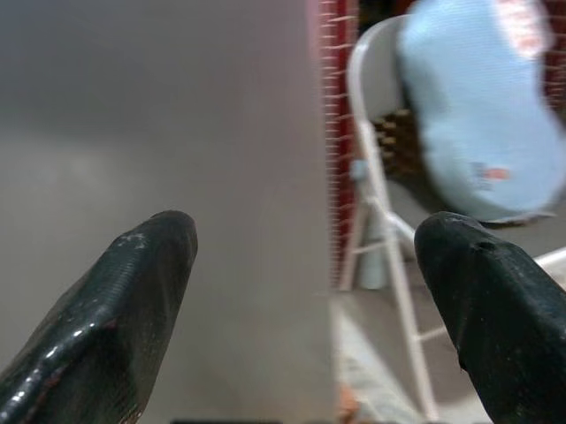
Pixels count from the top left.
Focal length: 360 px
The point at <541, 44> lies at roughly 30.0 inches from the camera.
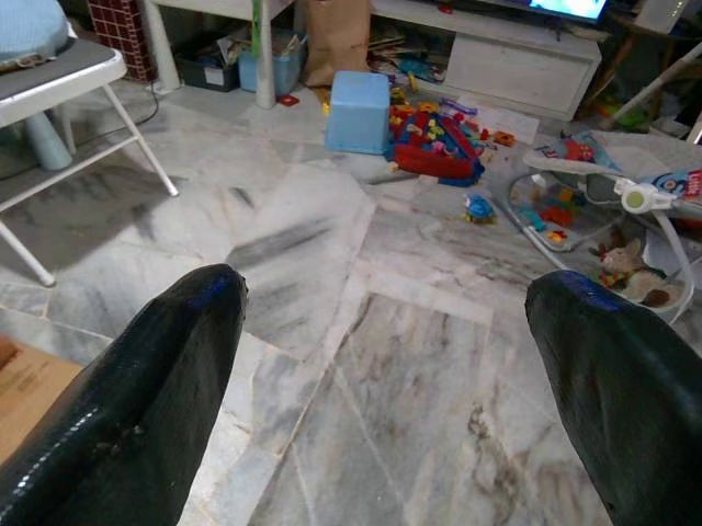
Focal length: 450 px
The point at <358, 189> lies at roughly 55.7 inches from the camera.
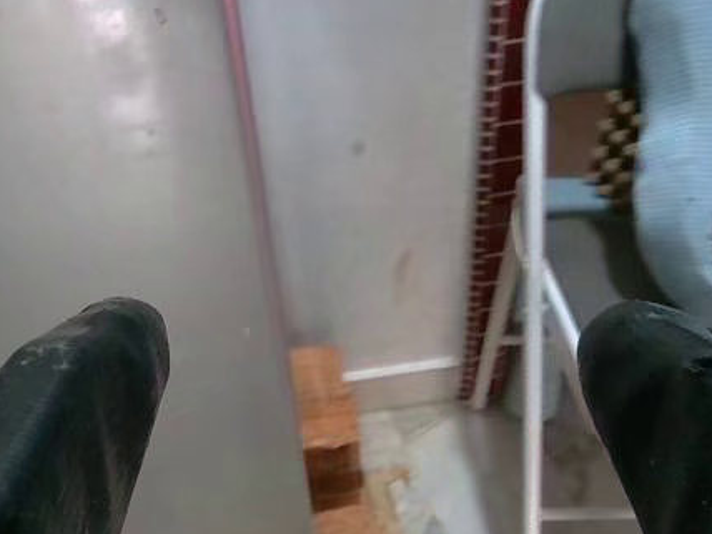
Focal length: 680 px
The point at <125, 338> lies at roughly 3.4 inches from the camera.
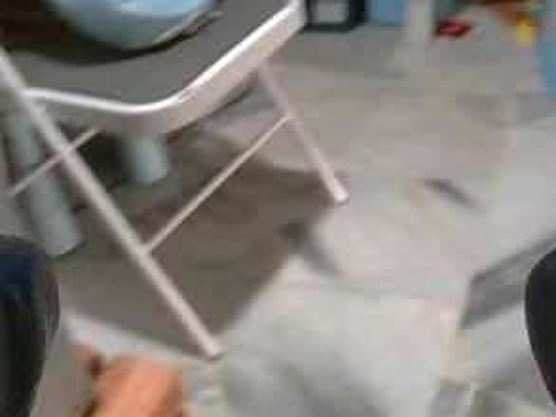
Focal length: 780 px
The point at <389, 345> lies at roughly 44.5 inches from the camera.
